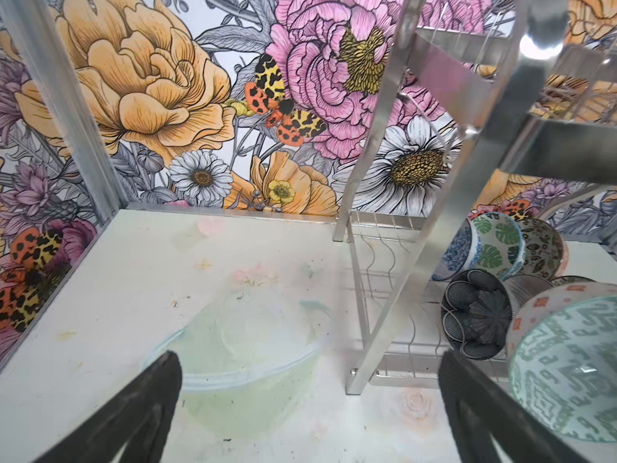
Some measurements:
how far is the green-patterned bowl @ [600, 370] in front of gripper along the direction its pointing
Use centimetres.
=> 7.7 cm
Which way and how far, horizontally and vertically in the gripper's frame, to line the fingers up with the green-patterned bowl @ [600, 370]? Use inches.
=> 9.3 in right; 4.5 in down
